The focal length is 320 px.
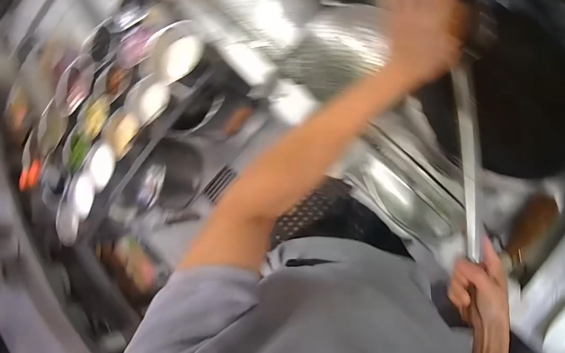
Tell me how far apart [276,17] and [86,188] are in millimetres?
747

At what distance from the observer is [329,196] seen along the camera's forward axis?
152.9 centimetres

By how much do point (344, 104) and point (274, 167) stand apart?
107mm

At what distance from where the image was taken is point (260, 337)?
0.234 metres

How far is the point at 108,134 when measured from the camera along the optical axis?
2.641ft

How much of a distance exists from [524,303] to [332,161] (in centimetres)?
63.0

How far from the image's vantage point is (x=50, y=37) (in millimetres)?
2074

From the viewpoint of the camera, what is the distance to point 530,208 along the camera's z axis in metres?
0.579

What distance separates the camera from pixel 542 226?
0.568 meters

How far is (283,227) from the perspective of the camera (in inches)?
61.31

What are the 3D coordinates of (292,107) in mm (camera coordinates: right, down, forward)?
(22, -153, 698)

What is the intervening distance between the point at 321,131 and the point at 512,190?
0.540 meters

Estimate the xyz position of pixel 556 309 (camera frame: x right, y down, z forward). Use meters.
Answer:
(0.632, 0.365, 0.510)

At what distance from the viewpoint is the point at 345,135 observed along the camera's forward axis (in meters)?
0.358

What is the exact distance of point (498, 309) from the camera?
31.1cm

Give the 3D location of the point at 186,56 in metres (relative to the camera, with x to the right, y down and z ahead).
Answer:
(-0.237, -0.279, 0.706)
